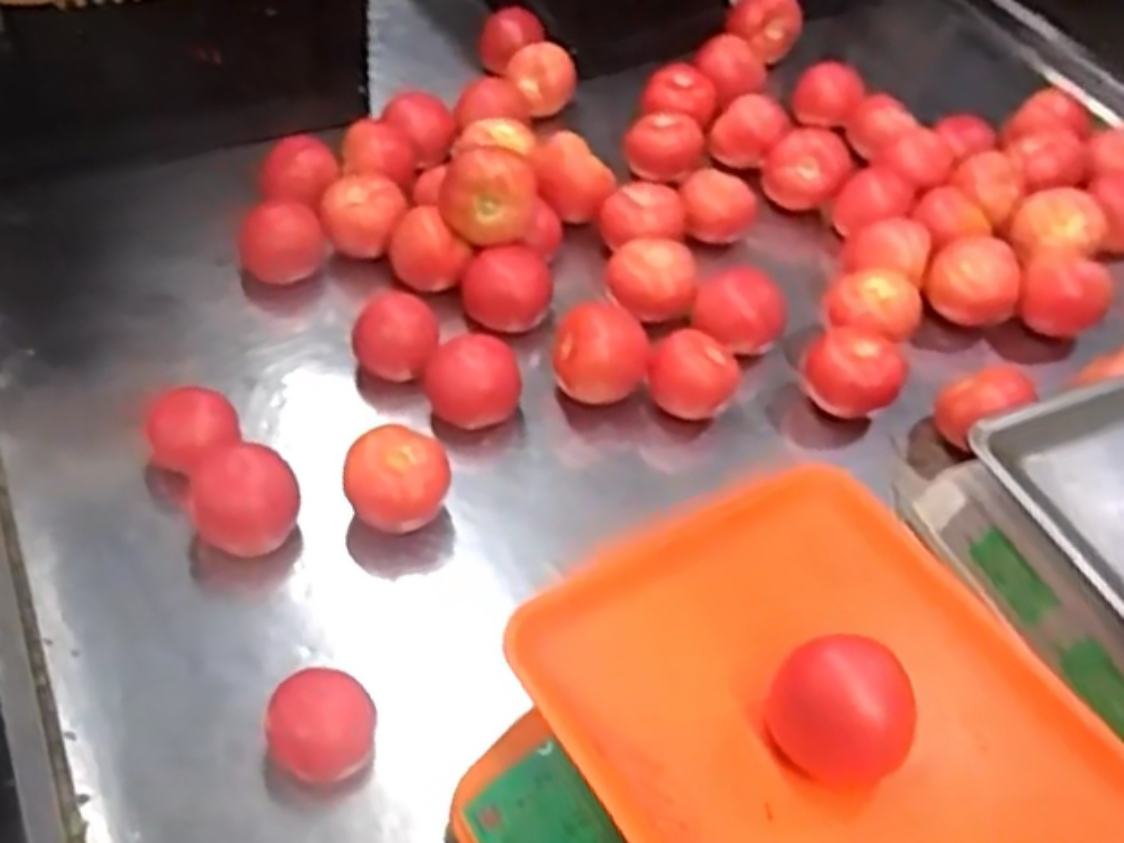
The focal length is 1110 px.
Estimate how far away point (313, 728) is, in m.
0.619
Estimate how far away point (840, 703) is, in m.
0.488
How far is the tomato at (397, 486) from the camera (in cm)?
73.8
